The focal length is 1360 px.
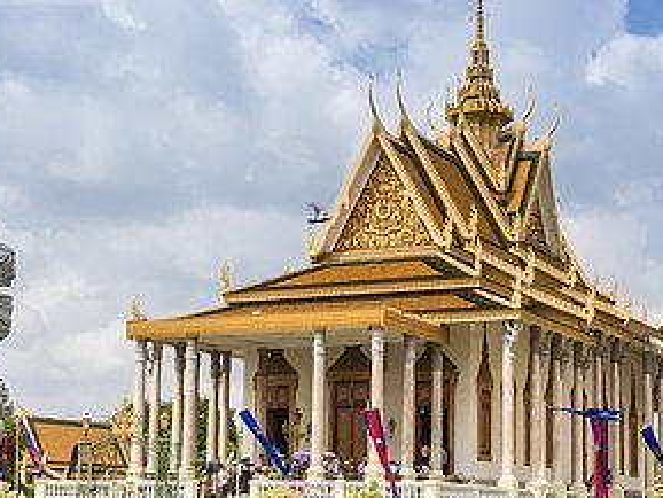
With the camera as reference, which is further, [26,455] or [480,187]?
[26,455]

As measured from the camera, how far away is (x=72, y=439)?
167 feet

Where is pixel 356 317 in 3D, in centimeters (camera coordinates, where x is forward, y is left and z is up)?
(2729, -51, -138)

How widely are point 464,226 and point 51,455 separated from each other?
2183 cm

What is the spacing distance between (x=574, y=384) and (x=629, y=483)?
5721 millimetres

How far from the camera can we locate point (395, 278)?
31.0m

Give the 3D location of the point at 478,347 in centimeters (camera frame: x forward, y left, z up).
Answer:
(3130, -340, -229)

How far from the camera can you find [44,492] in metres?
29.0

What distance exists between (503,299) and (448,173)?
6860 mm

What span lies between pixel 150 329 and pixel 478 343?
746cm

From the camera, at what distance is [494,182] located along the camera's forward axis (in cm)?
3734

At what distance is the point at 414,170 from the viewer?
33.7 m

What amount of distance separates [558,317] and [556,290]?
345 centimetres

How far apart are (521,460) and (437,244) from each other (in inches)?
219

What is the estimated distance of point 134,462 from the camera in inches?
1192

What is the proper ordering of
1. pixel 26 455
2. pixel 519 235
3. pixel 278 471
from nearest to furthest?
pixel 278 471 < pixel 519 235 < pixel 26 455

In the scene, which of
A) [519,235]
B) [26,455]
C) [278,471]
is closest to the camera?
[278,471]

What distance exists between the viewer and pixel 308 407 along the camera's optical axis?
32567mm

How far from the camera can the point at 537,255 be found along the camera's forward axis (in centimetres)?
3709

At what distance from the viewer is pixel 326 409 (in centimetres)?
3156

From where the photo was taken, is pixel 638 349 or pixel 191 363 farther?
pixel 638 349

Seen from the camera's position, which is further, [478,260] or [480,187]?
[480,187]

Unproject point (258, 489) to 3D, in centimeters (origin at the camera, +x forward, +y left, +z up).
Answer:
(2410, 129, -427)
